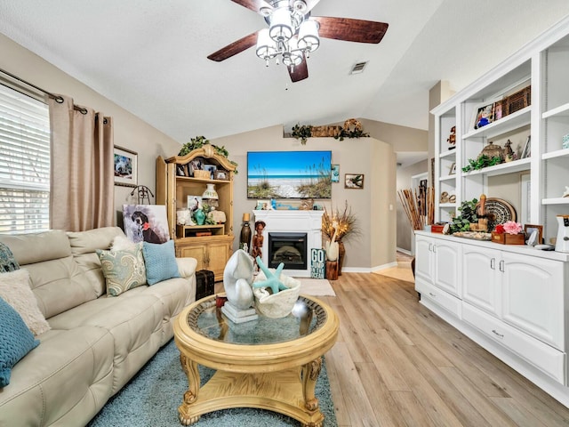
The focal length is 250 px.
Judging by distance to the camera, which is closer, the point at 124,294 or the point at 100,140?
the point at 124,294

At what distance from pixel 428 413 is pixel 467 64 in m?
3.54

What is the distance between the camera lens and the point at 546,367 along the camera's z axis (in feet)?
4.91

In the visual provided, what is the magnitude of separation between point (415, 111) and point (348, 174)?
5.16ft

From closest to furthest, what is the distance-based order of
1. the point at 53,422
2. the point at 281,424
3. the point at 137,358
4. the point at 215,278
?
the point at 53,422, the point at 281,424, the point at 137,358, the point at 215,278

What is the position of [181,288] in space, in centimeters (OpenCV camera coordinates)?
(-89, 65, 220)

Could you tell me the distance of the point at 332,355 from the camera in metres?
1.93

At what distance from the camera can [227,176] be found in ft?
13.1

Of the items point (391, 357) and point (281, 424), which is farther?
point (391, 357)

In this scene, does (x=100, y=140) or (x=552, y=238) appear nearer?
(x=552, y=238)

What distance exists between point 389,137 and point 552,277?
13.6 feet

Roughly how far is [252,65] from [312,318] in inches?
98.7

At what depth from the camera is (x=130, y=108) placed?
3000mm

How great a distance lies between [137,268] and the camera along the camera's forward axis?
2072mm

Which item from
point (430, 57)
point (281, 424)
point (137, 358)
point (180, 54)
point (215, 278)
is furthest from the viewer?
point (215, 278)

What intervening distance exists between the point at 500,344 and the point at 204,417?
2.09 metres

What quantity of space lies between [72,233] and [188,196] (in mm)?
1871

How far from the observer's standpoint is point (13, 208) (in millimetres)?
1854

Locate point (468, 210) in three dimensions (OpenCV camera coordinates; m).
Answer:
(1.88, -0.03, 2.59)

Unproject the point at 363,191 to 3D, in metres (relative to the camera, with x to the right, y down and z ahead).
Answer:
(1.47, -0.41, 4.72)

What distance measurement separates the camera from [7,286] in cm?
125

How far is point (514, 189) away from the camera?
237 centimetres

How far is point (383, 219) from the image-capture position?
4863mm
